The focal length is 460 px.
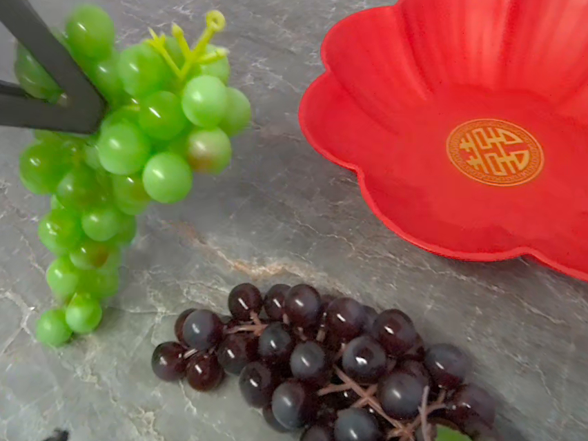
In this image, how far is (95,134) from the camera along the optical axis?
0.585ft

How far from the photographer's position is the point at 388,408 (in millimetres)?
187

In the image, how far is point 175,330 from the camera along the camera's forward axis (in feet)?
0.773

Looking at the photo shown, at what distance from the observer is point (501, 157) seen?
0.310 meters

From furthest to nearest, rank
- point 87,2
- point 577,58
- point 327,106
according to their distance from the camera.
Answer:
point 87,2 → point 577,58 → point 327,106

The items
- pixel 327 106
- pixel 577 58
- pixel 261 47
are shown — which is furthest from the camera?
pixel 261 47

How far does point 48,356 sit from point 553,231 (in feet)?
0.950

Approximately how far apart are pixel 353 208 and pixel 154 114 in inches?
6.21

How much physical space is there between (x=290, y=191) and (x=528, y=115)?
174 millimetres

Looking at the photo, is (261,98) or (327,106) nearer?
(327,106)

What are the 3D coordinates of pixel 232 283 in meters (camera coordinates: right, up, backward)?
(-0.036, -0.033, -0.270)

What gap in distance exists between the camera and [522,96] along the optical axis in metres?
0.344

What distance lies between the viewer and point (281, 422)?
0.197 m

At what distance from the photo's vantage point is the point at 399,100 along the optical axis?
0.341m

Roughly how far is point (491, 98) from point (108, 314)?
0.970ft

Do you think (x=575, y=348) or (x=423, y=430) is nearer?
(x=423, y=430)

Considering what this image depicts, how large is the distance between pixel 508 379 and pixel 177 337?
0.161m

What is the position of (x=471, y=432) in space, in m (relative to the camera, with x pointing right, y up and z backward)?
(0.068, -0.076, -0.187)

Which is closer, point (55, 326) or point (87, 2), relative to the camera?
point (55, 326)

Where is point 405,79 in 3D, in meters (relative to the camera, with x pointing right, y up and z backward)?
(0.082, 0.099, -0.345)

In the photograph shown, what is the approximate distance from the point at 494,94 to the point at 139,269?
275mm

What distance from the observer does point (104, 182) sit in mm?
196

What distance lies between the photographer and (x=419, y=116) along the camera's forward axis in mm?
339
